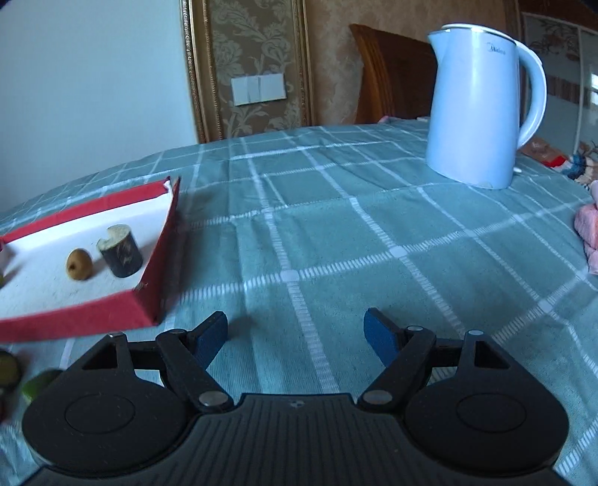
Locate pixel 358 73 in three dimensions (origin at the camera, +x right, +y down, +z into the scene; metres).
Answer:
(0.254, -0.717, 0.962)

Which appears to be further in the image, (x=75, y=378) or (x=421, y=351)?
(x=421, y=351)

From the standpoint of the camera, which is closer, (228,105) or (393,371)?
(393,371)

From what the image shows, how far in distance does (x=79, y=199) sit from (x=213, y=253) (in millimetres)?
378

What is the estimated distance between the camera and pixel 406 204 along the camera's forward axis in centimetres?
28.4

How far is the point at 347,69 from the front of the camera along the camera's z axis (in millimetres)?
929

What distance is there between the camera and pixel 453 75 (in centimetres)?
27.7

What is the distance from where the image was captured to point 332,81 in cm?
92.9

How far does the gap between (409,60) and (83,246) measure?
130.7 centimetres

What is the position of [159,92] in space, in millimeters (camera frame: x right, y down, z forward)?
(-421, -484, 690)

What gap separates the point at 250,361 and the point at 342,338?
0.05m

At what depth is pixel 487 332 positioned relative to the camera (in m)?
0.14

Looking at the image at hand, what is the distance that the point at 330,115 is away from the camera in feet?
3.27

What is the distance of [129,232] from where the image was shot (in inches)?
8.15

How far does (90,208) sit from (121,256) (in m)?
0.15

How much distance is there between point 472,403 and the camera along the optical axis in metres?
0.05

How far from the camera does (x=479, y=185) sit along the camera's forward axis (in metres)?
0.32

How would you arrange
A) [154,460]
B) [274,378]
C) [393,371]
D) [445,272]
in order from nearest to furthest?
[154,460] < [393,371] < [274,378] < [445,272]

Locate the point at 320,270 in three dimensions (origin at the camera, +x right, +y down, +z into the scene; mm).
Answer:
(18, 16, 206)

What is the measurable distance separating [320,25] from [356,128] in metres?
0.58

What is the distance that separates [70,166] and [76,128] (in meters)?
0.12

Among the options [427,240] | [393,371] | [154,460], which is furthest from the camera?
[427,240]

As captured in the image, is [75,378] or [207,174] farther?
[207,174]
